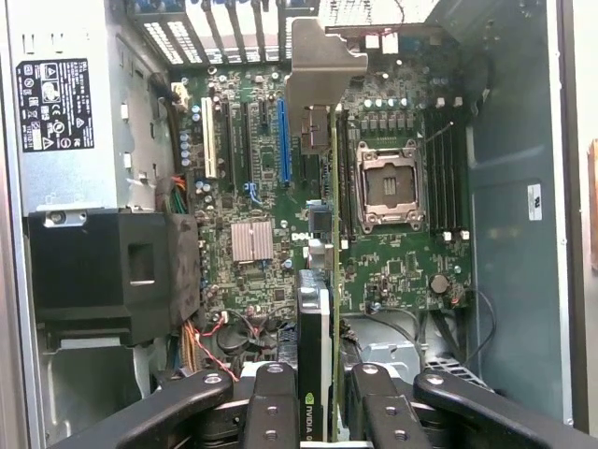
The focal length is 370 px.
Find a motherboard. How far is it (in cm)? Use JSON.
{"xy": [260, 196], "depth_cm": 40.8}
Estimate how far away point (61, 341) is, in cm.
27.0
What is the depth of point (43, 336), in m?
0.268
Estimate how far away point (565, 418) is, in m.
0.275
